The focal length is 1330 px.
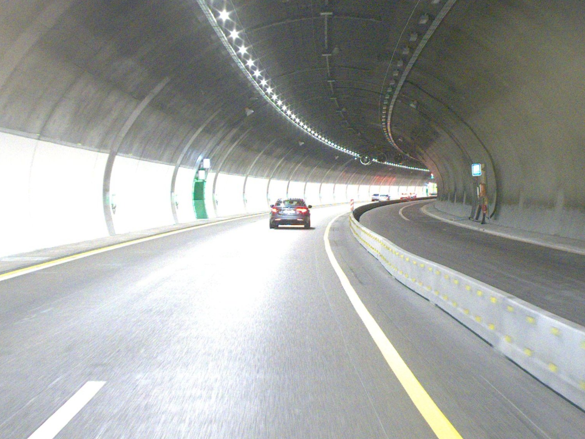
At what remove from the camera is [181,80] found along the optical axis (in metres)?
49.9

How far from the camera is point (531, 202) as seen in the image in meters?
59.1

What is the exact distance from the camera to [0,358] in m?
12.3

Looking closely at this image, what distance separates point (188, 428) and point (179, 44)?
35.2m

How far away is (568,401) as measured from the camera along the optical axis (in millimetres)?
10004

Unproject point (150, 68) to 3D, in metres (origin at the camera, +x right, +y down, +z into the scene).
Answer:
(-4.61, -4.89, 43.11)

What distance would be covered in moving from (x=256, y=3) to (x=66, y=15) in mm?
14279

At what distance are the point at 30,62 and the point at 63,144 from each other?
8538 mm

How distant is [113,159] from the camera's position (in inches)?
1870

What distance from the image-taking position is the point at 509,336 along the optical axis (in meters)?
13.0

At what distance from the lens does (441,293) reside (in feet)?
63.0

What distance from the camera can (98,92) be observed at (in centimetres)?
3890

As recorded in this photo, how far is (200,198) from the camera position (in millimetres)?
76443

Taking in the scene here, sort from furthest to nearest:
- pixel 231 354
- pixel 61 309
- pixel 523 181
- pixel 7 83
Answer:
pixel 523 181
pixel 7 83
pixel 61 309
pixel 231 354

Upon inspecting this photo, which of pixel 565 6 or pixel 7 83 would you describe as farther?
pixel 565 6

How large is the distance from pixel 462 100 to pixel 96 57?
33.5 metres

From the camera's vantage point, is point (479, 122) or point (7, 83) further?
point (479, 122)

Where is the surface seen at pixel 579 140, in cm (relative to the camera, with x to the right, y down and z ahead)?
(992, -271, 4593)

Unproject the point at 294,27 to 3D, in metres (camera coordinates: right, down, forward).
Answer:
(0.08, -7.39, 51.37)

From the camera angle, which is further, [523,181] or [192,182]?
[192,182]

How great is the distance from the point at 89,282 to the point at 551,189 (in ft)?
111

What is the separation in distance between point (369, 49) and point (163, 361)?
48815mm

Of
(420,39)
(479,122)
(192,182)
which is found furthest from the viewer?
(192,182)
